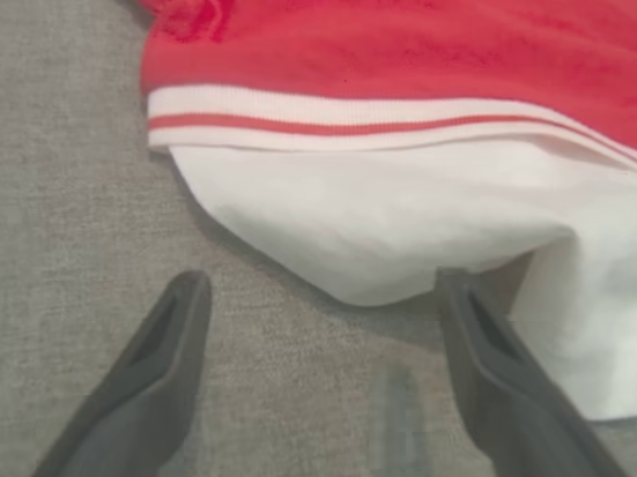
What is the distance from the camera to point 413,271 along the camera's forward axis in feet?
0.39

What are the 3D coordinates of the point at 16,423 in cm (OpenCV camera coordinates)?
(-5.7, 3.5, 10.7)

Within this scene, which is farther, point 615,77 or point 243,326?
point 615,77

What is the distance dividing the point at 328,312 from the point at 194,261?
0.03 meters

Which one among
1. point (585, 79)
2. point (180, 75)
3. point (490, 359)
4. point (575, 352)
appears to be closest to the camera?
point (490, 359)

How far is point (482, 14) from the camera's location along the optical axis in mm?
168

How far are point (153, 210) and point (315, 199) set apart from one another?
39 millimetres

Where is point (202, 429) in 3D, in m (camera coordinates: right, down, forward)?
(-0.023, 0.038, 0.112)

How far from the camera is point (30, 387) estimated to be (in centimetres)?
11.0

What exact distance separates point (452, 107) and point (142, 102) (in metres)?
0.08

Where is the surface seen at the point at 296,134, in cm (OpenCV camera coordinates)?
(-0.5, -2.5, 13.9)

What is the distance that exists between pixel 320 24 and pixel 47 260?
9.3cm

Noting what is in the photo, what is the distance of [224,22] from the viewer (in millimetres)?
157

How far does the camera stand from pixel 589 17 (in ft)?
0.60

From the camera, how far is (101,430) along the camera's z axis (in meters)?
0.07

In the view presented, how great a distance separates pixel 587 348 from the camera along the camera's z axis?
4.77 inches

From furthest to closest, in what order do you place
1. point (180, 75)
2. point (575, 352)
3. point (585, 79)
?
point (585, 79) → point (180, 75) → point (575, 352)

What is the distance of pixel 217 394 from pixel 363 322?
0.04 metres

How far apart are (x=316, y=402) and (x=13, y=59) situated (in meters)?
0.12

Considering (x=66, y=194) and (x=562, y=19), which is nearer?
(x=66, y=194)

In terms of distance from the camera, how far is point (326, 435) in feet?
0.38

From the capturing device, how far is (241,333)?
12.3 cm

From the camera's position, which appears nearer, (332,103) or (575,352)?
(575,352)
